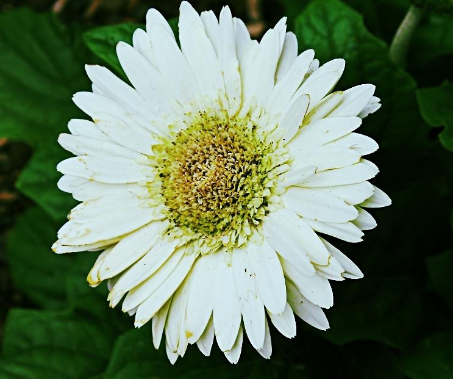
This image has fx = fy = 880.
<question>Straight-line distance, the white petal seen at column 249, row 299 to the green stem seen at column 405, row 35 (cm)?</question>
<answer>9.5cm</answer>
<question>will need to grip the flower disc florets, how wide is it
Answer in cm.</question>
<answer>3.2cm</answer>
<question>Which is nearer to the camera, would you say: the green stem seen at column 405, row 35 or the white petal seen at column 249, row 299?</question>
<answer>The white petal</answer>
